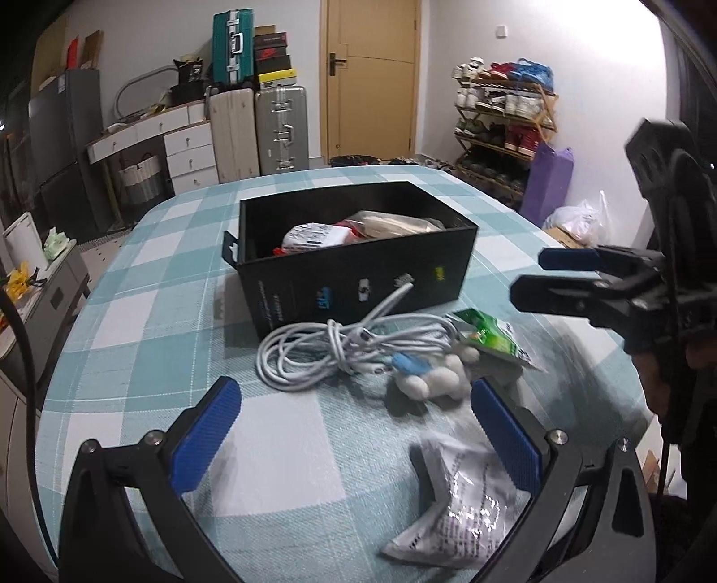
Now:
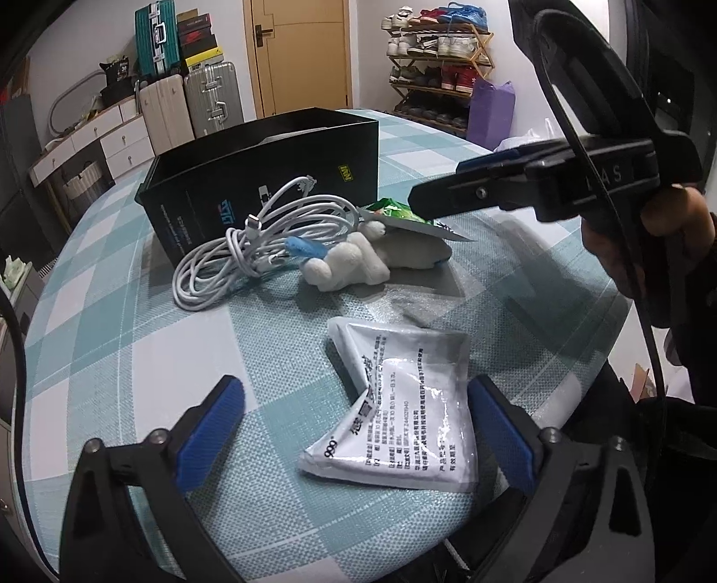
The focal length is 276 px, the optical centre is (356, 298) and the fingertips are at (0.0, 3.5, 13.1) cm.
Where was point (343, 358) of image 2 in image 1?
[429, 468]
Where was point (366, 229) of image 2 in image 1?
[463, 353]
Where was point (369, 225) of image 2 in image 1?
[466, 350]
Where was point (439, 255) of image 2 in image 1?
[513, 377]
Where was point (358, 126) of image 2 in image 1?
[461, 232]
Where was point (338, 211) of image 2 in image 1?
[441, 332]
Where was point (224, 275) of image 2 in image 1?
[320, 368]
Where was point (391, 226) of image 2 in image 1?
[484, 352]
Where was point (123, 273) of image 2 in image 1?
[192, 316]
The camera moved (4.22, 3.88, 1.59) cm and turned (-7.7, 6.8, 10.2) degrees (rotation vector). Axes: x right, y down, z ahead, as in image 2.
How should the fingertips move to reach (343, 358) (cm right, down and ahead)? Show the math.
In image 1: (429, 468)
Lens distortion: too large to triangulate
Depth ≈ 11.9 cm
Right of the camera = (x - centre x) · depth / focal length = (343 - 356) · 11.9 / 276 = -0.6 cm
Down from the camera = (y - centre y) · depth / focal length = (358 - 298) · 11.9 / 276 = 2.6 cm
Offset = (right, down, depth) - fingertips = (-0.6, 2.6, 11.9) - (0.0, 3.5, 13.1) = (-0.6, -0.9, -1.2) cm
Is that point where the fingertips would close? maybe
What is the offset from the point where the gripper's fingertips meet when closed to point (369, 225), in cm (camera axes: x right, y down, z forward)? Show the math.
In image 1: (466, 350)
Lens distortion: small
With the camera's turn undone = (466, 350) rotated by (7.7, -6.8, -10.2) degrees = (432, 295)
Disparity in y = 295 - 225 = 70 px
Pixels from centre = 295 - 298 = -3 px
Depth = (focal length · move down - pixels from centre · move ahead) / disparity = (276 · 3.88 - (-3) · 1.59) / 70 = (1070.88 - (-4.77)) / 70 = 1075.65 / 70 = 15.4 cm
Right of the camera = (x - centre x) · depth / focal length = (369 - 356) · 15.4 / 276 = 0.7 cm
Down from the camera = (y - centre y) · depth / focal length = (225 - 298) · 15.4 / 276 = -4.1 cm
Offset = (right, down, depth) - fingertips = (0.7, -4.1, 15.4) - (0.0, 3.5, 13.1) = (0.7, -7.6, 2.3) cm
Is that point where the fingertips would close? no
